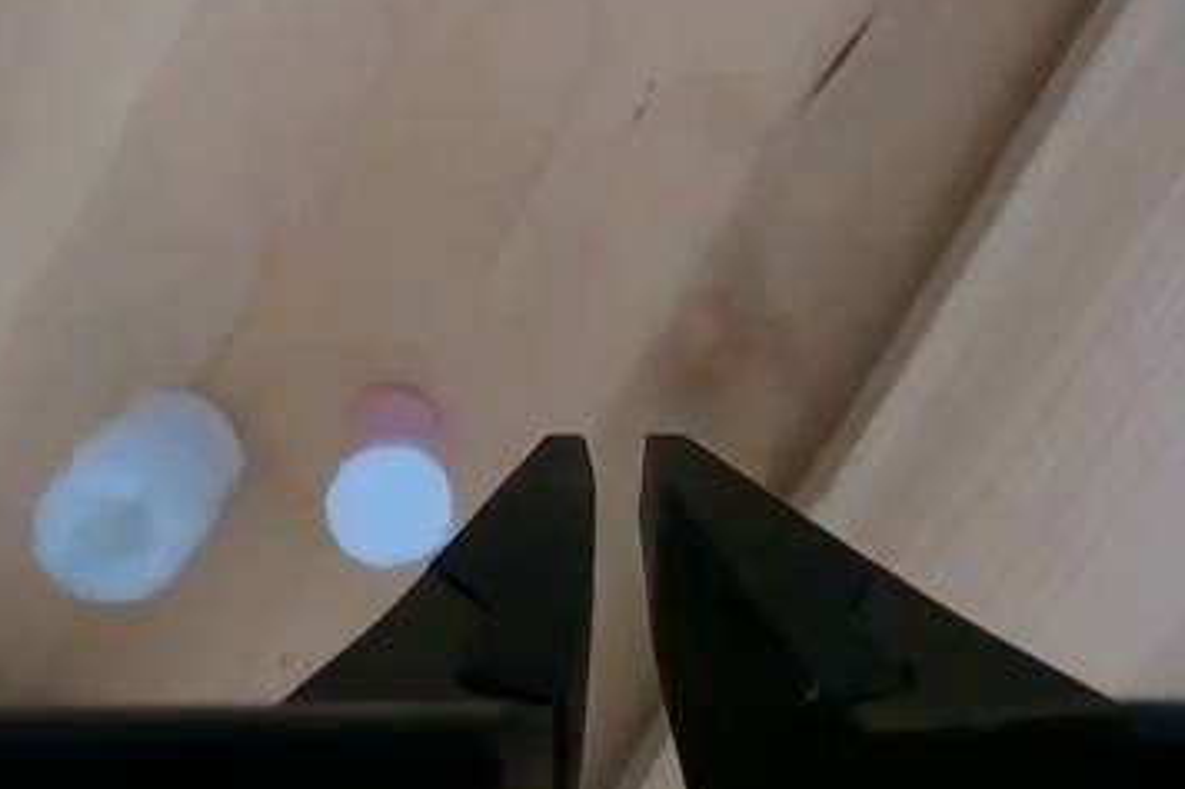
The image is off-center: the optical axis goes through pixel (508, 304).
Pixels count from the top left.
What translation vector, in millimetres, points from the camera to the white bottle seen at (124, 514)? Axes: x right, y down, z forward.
(-79, 43, 222)
